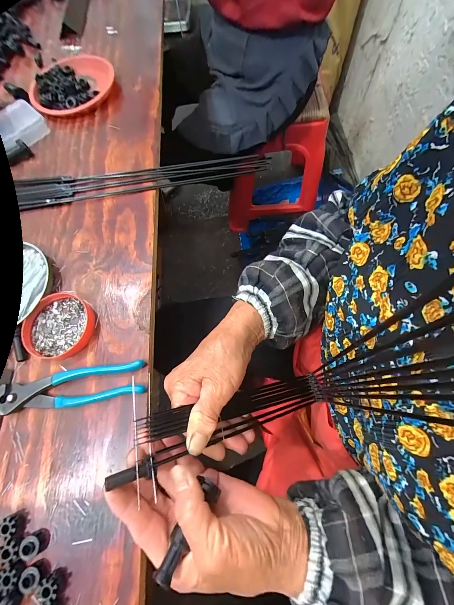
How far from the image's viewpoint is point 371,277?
0.670ft

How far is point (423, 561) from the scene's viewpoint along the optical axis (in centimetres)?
19.5

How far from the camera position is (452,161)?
0.160 metres

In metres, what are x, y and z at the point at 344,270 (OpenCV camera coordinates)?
(0.109, -0.030, 0.232)

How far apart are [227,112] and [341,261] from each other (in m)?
0.641

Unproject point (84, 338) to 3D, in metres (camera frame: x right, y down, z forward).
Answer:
(-0.175, 0.044, 0.305)

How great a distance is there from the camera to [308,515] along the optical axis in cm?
21.2

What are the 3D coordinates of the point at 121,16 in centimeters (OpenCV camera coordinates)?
(-22.9, -62.2, 54.1)

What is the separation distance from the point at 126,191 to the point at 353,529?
1.537ft

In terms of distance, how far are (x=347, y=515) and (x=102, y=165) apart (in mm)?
542

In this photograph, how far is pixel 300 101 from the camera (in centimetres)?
67.1

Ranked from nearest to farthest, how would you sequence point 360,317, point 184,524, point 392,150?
point 184,524
point 360,317
point 392,150

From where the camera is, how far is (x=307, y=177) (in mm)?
982

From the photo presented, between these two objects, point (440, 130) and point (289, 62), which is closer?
point (440, 130)

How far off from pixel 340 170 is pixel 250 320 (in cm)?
140.4

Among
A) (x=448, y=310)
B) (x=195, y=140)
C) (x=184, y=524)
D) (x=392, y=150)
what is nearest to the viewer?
(x=448, y=310)

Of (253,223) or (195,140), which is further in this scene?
(253,223)

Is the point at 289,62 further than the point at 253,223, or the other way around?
the point at 253,223

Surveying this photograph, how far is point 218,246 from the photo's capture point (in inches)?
48.82

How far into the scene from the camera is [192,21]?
155.6 centimetres

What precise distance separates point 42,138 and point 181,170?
0.888 ft

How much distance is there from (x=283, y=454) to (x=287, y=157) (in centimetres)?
139.2

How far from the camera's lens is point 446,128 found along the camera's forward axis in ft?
0.513
